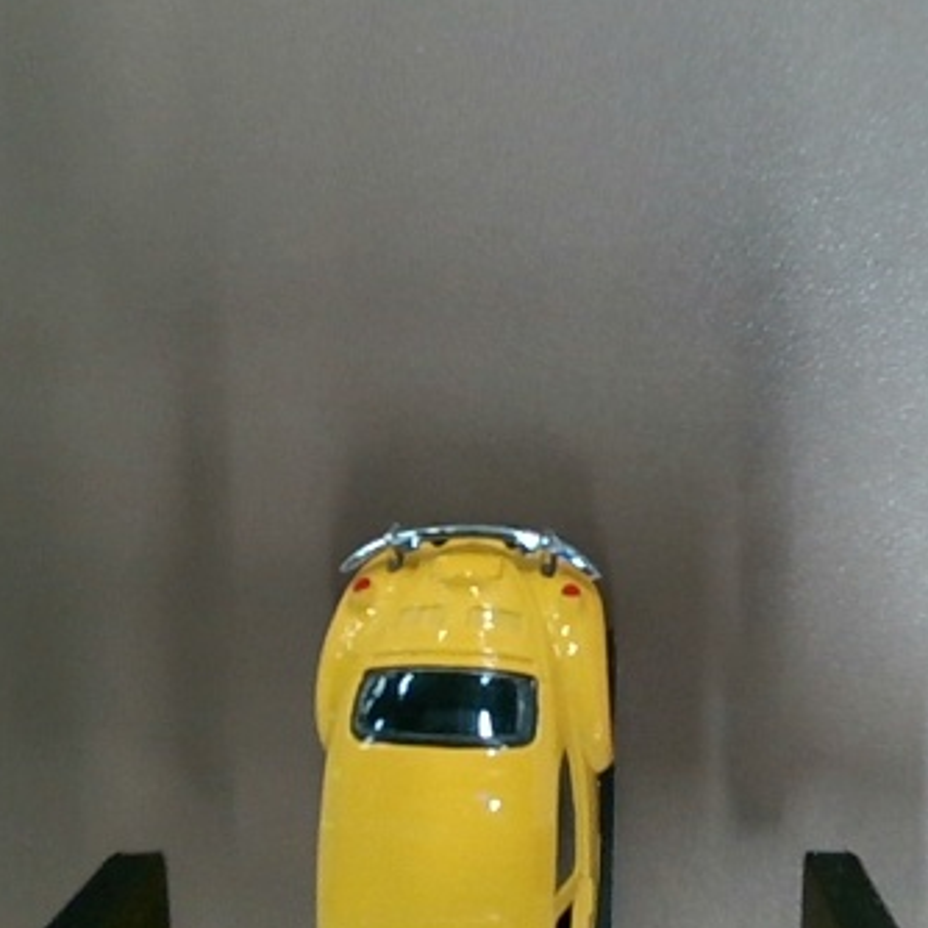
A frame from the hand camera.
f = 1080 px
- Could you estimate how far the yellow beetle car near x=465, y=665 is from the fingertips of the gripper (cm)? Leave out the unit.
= 3.7
